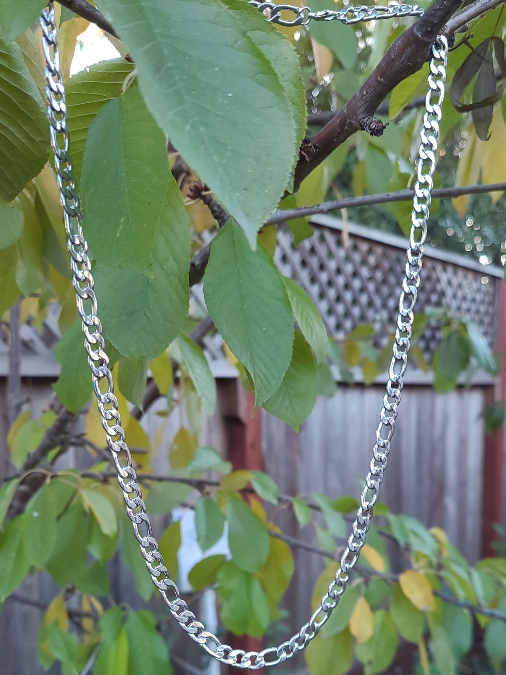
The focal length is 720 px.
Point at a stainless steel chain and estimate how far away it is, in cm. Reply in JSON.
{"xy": [106, 373], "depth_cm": 27.2}
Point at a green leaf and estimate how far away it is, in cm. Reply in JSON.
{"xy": [150, 288], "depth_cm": 26.0}
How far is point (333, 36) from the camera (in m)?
0.361
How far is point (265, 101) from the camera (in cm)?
22.3
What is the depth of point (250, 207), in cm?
21.4
